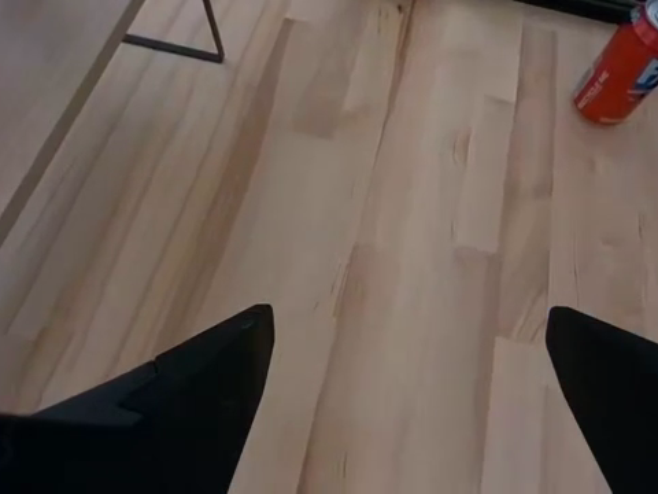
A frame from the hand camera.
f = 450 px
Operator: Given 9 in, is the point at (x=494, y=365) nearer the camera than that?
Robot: No
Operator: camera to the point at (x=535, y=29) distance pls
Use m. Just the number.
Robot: 0.527
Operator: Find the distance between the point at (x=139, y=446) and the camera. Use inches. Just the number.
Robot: 2.3
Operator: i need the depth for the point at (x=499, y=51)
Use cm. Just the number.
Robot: 51.1
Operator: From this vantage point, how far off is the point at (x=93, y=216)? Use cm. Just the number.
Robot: 42.1
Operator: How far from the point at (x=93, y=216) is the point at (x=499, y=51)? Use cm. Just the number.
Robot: 47.1
